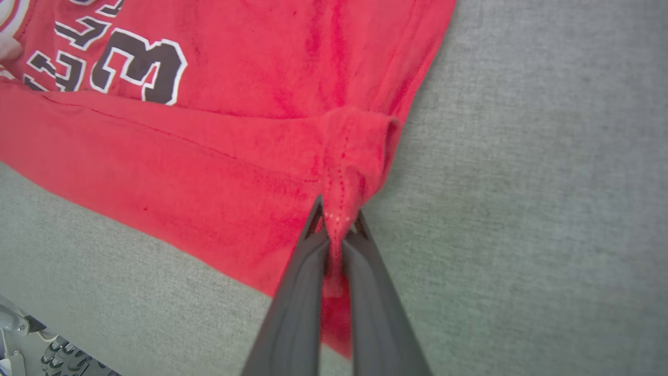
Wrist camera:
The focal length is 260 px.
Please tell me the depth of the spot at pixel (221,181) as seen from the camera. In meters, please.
About 0.136 meters

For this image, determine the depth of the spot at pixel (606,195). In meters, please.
About 0.096 meters

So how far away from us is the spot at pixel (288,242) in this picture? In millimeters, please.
About 125 millimeters

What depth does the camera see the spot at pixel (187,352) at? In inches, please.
About 5.6 inches

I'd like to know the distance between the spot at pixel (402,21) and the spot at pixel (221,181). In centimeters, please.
About 12.0 centimeters

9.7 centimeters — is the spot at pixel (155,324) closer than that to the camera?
Nope

